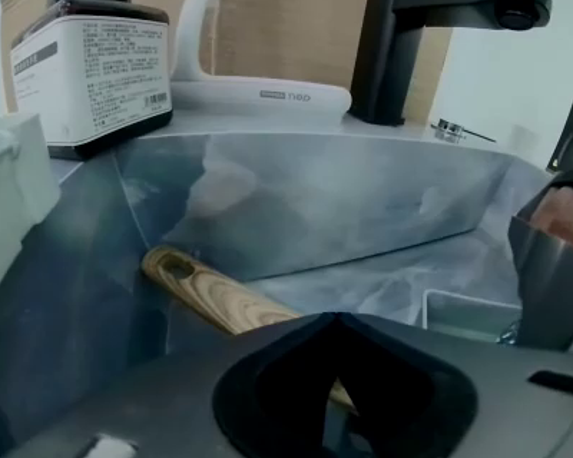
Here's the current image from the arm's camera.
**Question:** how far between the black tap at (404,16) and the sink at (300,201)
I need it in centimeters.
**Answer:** 17.8

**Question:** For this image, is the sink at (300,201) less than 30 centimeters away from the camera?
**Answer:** Yes.

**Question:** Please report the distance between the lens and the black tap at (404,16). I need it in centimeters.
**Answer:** 11.0

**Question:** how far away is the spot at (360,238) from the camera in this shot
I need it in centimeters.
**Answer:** 19.7

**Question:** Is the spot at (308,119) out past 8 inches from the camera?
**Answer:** No.

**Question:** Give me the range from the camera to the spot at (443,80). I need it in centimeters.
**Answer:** 23.5

